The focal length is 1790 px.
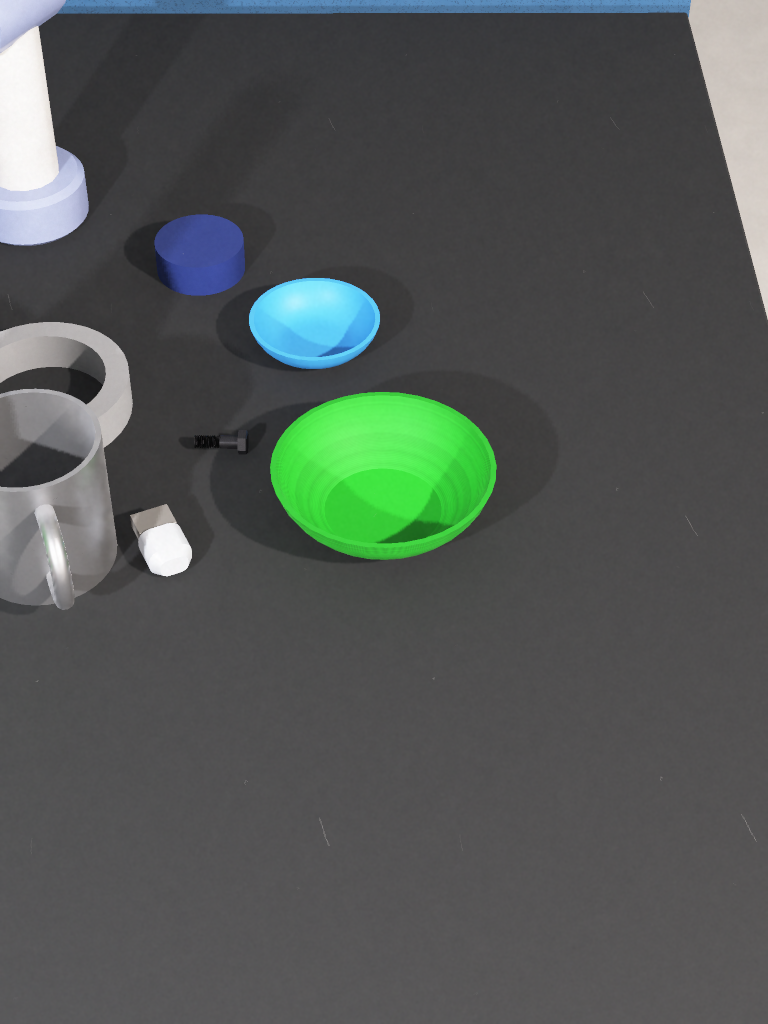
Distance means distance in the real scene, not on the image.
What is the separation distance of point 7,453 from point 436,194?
1.290 ft

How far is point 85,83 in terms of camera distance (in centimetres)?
131.8

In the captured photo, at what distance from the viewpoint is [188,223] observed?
3.801 ft

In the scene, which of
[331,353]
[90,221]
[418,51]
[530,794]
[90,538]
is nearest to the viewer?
[530,794]

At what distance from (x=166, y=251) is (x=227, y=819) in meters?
0.424

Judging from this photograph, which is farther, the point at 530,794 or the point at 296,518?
the point at 296,518

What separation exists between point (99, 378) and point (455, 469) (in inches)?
9.04

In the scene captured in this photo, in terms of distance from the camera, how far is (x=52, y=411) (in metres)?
0.955

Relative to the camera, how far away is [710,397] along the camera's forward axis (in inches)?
42.32

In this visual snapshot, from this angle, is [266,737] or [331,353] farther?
[331,353]

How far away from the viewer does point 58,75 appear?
1.326m

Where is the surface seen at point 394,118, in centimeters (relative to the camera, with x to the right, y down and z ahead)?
(0.8, -28.2, 128.8)

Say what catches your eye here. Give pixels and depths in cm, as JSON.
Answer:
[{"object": "mug", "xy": [56, 507], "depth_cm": 90.8}, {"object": "bowl", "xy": [314, 322], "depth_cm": 111.6}]

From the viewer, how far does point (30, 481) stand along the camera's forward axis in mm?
990

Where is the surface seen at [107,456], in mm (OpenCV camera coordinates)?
(-160, -32, 1035)

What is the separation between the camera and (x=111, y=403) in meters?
1.031

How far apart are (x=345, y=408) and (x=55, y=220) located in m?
0.276

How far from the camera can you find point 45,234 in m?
1.170
